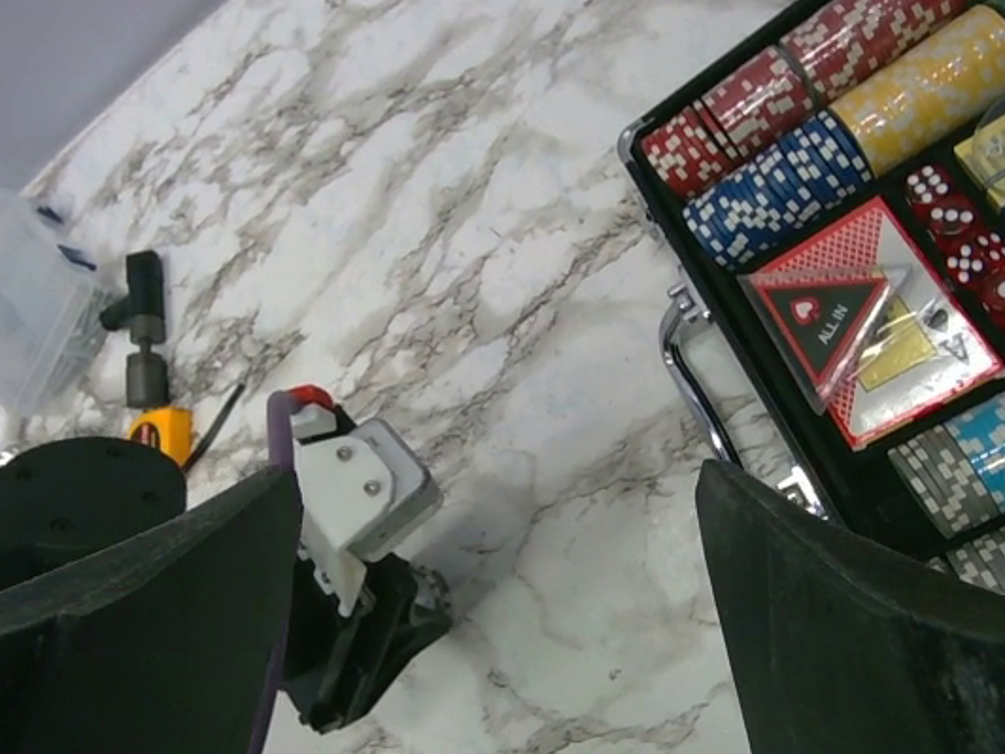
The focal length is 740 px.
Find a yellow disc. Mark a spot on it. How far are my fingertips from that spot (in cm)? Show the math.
Where the fingertips would meet: at (498, 482), depth ≈ 14.9 cm
Yellow disc: at (911, 104), depth ≈ 30.3 cm
Ahead = object depth - fingertip depth = 30.3 - 14.9 = 15.4 cm
Right of the fingertips ≈ 16.4 cm
Down from the fingertips ≈ -13.4 cm
Distance = sqrt(ahead^2 + right^2 + down^2) = sqrt(15.4^2 + 16.4^2 + (-13.4)^2) = 26.2 cm
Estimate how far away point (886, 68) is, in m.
0.31
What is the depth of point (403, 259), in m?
0.48
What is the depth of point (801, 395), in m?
0.31
